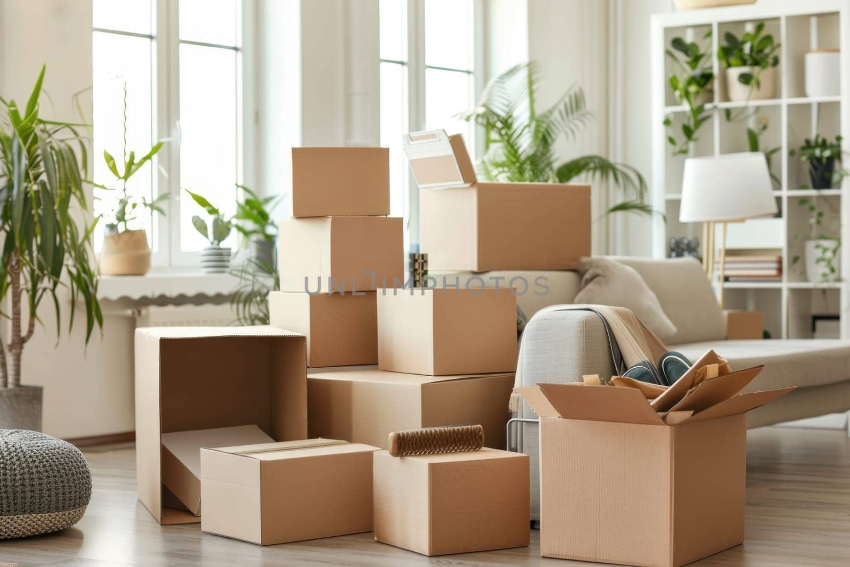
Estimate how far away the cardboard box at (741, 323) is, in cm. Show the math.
Endpoints: (725, 325), (763, 325)
True size ~ 15.9 cm
Apparent size = 763 - 725 = 38 px
Focal length ~ 1050 px
Depth = focal length * true size / apparent size = 1050 * 15.9 / 38 = 439.3 cm
